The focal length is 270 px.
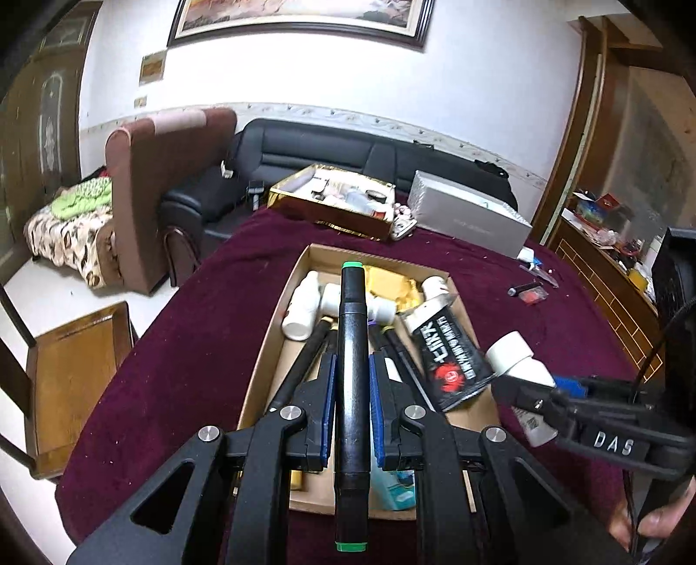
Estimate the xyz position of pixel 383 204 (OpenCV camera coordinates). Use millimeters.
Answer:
(72, -189, 536)

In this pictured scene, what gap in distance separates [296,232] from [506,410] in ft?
1.290

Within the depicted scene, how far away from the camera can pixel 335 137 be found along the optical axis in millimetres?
1349

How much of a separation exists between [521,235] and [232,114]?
1.789 metres

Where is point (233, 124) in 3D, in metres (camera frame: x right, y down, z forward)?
(-0.765, -1.120, 1.381)

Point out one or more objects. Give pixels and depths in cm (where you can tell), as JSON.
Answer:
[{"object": "grey box", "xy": [470, 217], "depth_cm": 52.8}, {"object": "open cardboard box", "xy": [270, 343], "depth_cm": 21.8}, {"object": "black pouch", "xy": [453, 352], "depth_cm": 23.3}, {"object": "wooden chair", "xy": [74, 374]}]

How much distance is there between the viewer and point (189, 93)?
127.1cm

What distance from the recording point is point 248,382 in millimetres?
209

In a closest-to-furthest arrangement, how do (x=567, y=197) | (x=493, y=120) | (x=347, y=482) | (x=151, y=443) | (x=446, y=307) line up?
(x=347, y=482), (x=151, y=443), (x=446, y=307), (x=567, y=197), (x=493, y=120)

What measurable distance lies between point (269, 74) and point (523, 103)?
1.735 meters

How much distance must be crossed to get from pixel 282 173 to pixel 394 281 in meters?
1.310

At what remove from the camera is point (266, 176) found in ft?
4.456

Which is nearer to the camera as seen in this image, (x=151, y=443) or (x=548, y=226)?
(x=151, y=443)

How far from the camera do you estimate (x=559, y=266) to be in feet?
2.079

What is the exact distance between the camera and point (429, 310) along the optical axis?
0.271 meters

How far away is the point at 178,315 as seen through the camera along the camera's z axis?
0.239m

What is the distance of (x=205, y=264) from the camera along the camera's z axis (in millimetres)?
310

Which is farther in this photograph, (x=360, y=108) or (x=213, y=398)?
(x=360, y=108)
